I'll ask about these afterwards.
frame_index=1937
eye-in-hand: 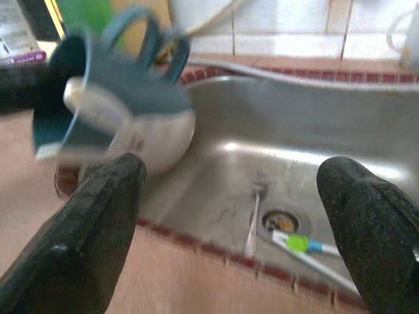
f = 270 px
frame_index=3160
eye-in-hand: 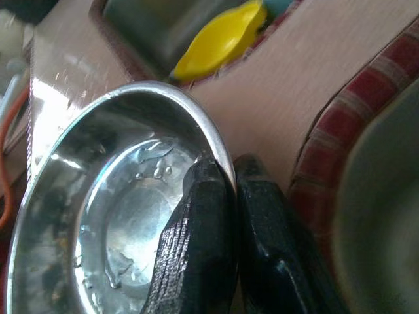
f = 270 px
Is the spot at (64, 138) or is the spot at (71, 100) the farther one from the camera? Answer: the spot at (71, 100)
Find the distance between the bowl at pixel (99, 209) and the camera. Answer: approx. 17.0 cm
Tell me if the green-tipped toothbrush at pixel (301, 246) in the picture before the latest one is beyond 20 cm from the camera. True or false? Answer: true
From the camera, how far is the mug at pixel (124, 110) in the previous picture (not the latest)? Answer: approx. 15.2 cm
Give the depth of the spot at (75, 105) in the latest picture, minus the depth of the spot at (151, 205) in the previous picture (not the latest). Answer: -8.7 cm
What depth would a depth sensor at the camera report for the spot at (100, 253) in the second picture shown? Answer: approx. 15.9 cm
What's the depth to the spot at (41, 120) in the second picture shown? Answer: approx. 33.5 cm
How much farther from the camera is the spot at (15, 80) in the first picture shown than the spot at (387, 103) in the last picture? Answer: 5.8 cm
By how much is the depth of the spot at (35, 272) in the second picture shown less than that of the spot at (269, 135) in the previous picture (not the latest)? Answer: 30.1 cm
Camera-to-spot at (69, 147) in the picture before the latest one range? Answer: approx. 14.1 cm
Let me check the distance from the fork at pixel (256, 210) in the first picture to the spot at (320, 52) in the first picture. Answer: approx. 27.7 cm
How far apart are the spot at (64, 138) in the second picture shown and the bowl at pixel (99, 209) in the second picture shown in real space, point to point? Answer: approx. 5.0 cm
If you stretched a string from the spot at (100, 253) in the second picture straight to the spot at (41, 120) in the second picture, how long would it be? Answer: approx. 25.2 cm
